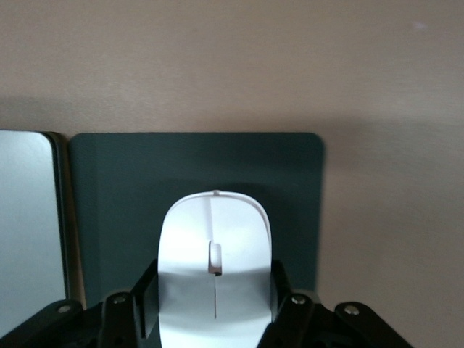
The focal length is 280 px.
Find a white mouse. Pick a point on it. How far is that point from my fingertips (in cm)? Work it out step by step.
Where the fingertips would meet: pixel (216, 283), depth: about 16.4 cm
White mouse: pixel (214, 253), depth: about 13.2 cm
Ahead = object depth - fingertip depth = 13.2 - 16.4 = -3.2 cm
Right of the fingertips: about 0.1 cm
Down from the fingertips: about -2.6 cm
Straight-line distance = sqrt(ahead^2 + right^2 + down^2) = sqrt((-3.2)^2 + 0.1^2 + (-2.6)^2) = 4.1 cm
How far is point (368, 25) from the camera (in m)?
0.16
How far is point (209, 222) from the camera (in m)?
0.13
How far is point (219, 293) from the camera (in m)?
0.13
